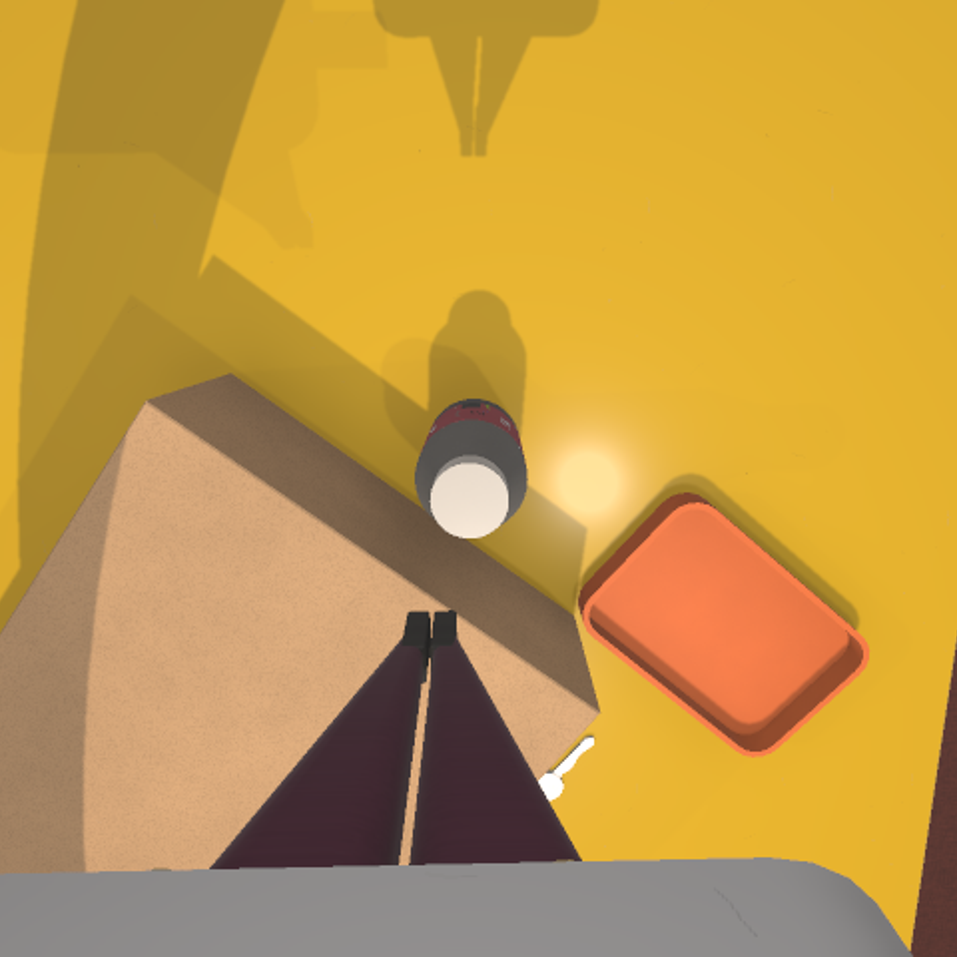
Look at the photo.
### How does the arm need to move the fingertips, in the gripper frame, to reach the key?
Right 5.8 centimeters, then down 20.1 centimeters, then forward 21.6 centimeters.

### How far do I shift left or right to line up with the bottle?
Right 0.9 centimeters.

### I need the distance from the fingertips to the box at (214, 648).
17.4 centimeters.

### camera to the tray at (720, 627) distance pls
38.9 centimeters.

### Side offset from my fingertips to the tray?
Right 14.7 centimeters.

